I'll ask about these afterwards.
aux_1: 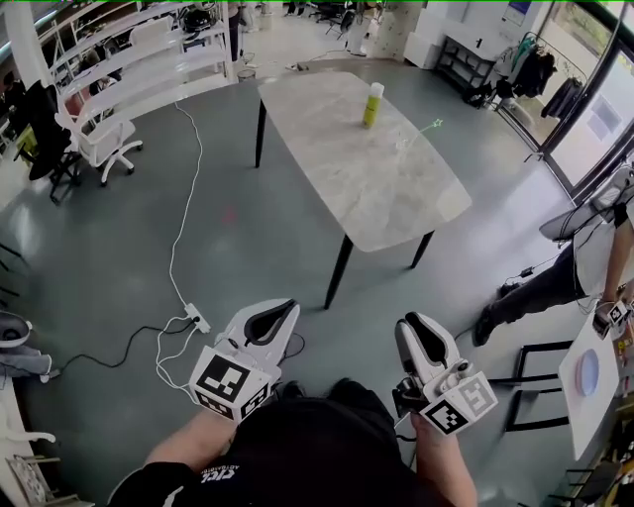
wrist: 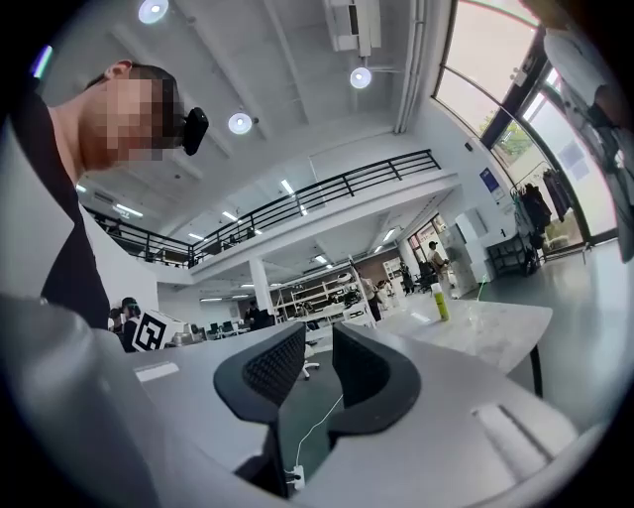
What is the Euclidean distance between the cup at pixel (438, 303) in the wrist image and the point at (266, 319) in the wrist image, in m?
approx. 3.0m
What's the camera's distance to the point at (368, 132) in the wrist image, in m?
approx. 3.6m
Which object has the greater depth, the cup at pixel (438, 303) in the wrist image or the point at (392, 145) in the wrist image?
the point at (392, 145) in the wrist image
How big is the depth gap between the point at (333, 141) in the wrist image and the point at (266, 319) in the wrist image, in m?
approx. 0.9m
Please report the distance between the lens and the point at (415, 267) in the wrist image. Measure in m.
approx. 5.6m
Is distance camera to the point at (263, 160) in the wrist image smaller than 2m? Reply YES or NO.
NO
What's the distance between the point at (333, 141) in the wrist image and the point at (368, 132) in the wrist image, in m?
approx. 1.1m
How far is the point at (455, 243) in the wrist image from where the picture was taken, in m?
approx. 3.1m
